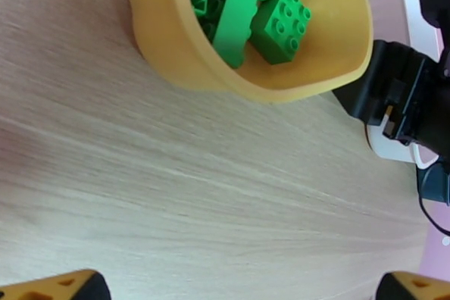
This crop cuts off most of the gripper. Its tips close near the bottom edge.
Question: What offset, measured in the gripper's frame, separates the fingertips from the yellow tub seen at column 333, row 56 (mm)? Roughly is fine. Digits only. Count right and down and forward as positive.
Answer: (66, -36, 164)

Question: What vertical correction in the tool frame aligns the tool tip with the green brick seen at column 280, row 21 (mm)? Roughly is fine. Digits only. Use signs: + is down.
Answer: -61

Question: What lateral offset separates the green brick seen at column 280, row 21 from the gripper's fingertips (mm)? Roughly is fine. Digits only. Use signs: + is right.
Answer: 25

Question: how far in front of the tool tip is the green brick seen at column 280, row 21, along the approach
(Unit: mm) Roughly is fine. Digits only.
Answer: 152

